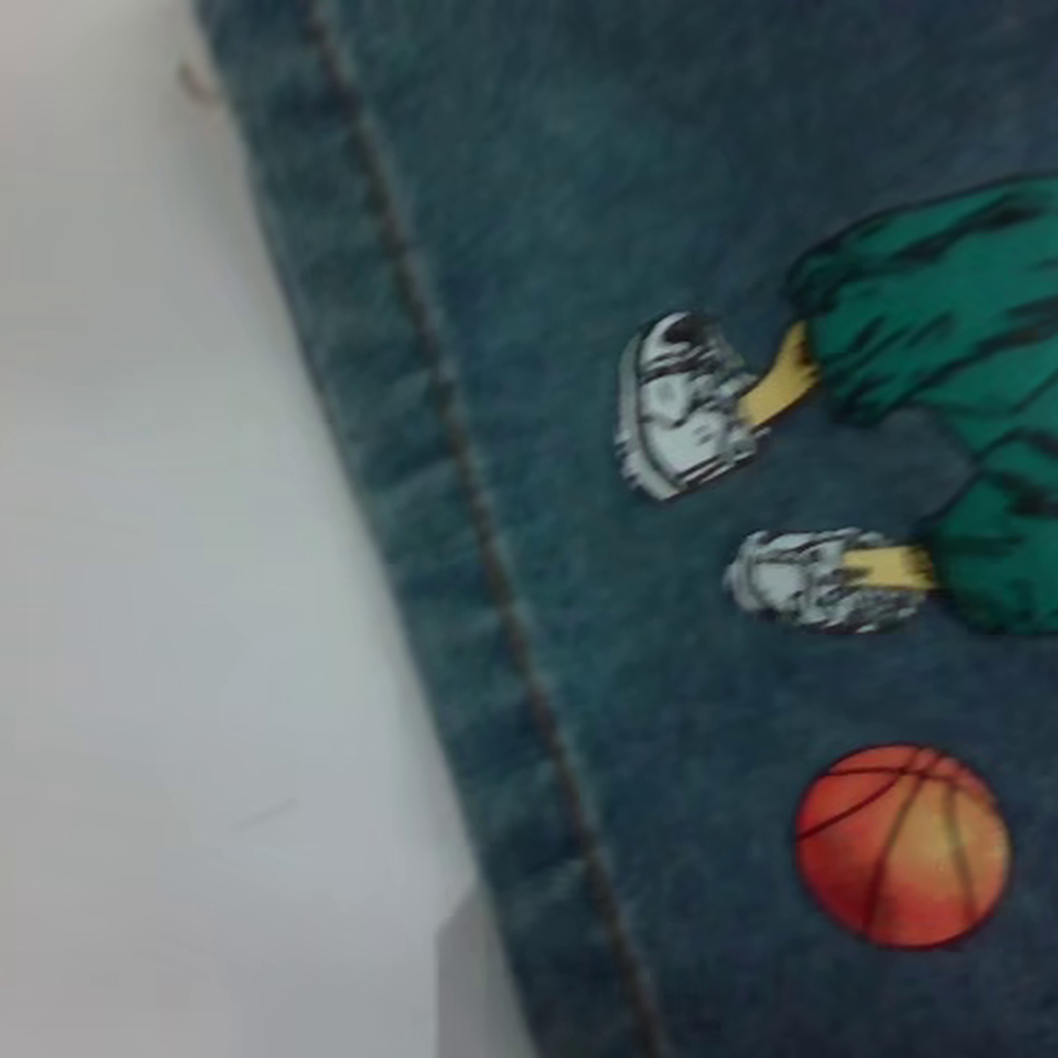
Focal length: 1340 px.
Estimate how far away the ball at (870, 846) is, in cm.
17.1
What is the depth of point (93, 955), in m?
0.205
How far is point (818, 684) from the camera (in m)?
0.185
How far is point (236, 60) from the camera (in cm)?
18.1
